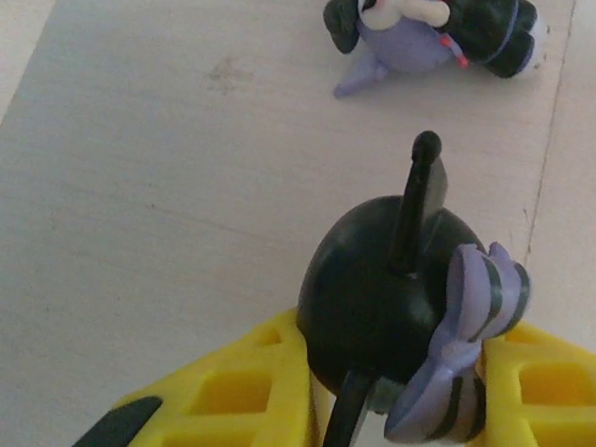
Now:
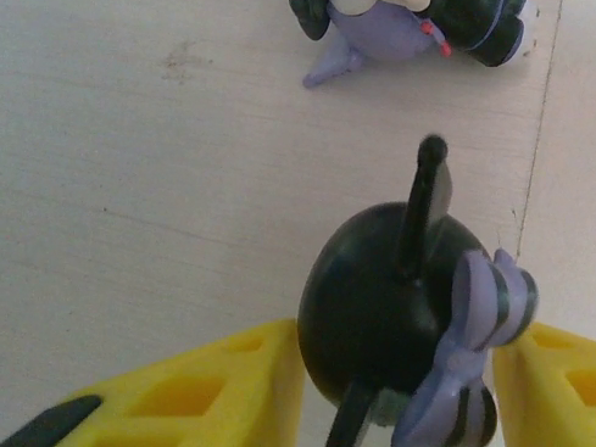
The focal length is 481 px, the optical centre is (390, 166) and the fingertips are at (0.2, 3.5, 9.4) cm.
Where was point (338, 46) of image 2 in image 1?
[365, 59]
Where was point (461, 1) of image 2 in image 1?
[476, 18]
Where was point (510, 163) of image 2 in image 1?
[521, 168]
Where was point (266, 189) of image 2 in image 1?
[296, 189]
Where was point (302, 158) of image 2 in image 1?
[330, 161]
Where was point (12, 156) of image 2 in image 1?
[74, 157]
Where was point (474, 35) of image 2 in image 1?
[488, 49]
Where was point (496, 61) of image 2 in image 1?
[509, 73]
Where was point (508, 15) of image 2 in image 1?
[520, 31]
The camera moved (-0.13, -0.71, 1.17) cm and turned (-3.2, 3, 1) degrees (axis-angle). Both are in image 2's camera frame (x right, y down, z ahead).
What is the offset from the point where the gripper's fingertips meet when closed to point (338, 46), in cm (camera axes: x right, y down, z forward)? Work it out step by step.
In image 1: (365, 59)
Lens distortion: small
Without the rotation = (365, 59) rotated by (3.2, -3, -1) degrees = (337, 31)
Parallax in y = 31 - 46 = -15 px
Pixels from centre = 31 - 166 = -135 px
Depth = (focal length * move down - pixels from centre * move ahead) / parallax = (481 * (-0.71) - (-135) * 1.17) / (-15) = (-341.51 - (-157.95)) / (-15) = -183.56 / (-15) = 12.2 cm
Right of the camera = (x - centre x) * depth / focal length = (338 - 390) * 12.2 / 481 = -1.3 cm
Down from the camera = (y - centre y) * depth / focal length = (46 - 166) * 12.2 / 481 = -3.0 cm
From the fingertips = (right, down, depth) - fingertips = (-1.3, -3.0, 12.2) - (0.2, 3.5, 9.4) = (-1.5, -6.5, 2.8) cm
Would closing now pinch that exact spot? no
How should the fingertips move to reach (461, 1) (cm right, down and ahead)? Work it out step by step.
In image 1: (476, 18)
Lens distortion: small
Without the rotation = (476, 18) rotated by (3.2, -3, -1) degrees = (449, -12)
Parallax in y = -12 - 1 = -13 px
Pixels from centre = -12 - 166 = -178 px
Depth = (focal length * move down - pixels from centre * move ahead) / parallax = (481 * (-0.71) - (-178) * 1.17) / (-13) = (-341.51 - (-208.26)) / (-13) = -133.25 / (-13) = 10.2 cm
Right of the camera = (x - centre x) * depth / focal length = (461 - 390) * 10.2 / 481 = 1.5 cm
Down from the camera = (y - centre y) * depth / focal length = (1 - 166) * 10.2 / 481 = -3.5 cm
From the fingertips = (right, down, depth) - fingertips = (1.5, -3.5, 10.2) - (0.2, 3.5, 9.4) = (1.3, -7.0, 0.8) cm
Would closing now pinch that exact spot? no
